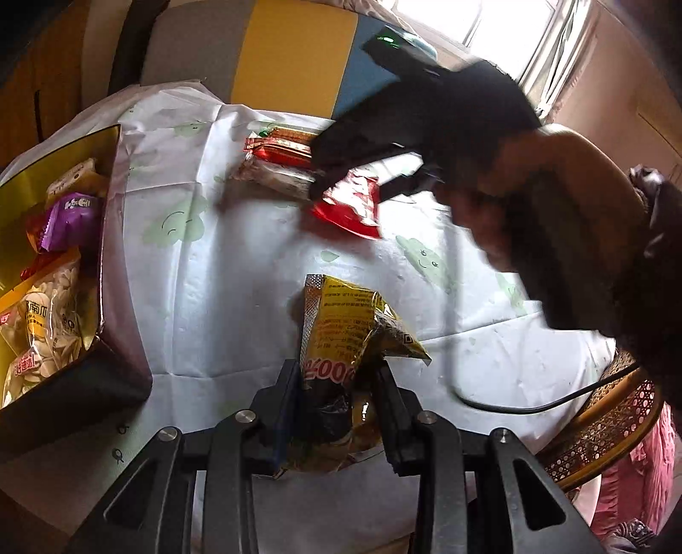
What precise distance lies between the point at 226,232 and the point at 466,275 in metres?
0.217

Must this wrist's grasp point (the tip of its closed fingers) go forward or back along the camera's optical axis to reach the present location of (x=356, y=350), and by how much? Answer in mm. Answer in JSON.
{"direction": "back", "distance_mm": 25}

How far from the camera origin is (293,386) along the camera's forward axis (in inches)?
3.78

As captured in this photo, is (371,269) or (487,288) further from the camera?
(487,288)

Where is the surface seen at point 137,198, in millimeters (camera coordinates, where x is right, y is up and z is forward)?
(-169, 85, 166)

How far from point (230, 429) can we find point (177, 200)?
0.190 m

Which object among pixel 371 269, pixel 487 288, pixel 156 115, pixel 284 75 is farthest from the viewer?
pixel 284 75

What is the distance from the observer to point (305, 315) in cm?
13.4

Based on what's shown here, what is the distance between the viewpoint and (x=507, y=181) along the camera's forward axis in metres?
0.081

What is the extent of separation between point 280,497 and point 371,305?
0.101 metres

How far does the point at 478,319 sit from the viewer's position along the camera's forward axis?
200 millimetres

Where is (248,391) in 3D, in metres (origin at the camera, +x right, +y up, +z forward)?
(-0.043, -0.046, 0.119)

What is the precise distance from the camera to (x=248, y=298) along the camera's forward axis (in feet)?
0.488

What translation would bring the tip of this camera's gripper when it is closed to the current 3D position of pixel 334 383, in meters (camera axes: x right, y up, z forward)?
(0.000, 0.002, -0.033)

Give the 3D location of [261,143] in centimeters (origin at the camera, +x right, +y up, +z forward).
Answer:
(-6.8, 14.3, 20.5)

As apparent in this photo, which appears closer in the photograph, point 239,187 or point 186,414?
point 186,414

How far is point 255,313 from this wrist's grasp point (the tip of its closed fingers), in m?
0.054

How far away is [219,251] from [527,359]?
0.277 m

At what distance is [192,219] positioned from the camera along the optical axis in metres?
0.172

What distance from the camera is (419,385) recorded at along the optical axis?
0.483ft

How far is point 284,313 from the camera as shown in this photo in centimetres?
14.9

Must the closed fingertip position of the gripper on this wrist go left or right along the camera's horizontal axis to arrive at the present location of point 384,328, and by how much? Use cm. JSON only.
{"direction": "right", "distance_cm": 2.2}

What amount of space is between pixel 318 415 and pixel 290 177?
0.628 feet

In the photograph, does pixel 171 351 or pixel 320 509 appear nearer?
pixel 320 509

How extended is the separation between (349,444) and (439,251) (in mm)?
209

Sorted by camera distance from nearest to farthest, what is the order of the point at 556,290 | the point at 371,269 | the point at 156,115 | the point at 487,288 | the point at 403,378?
1. the point at 556,290
2. the point at 403,378
3. the point at 371,269
4. the point at 487,288
5. the point at 156,115

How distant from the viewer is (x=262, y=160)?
207mm
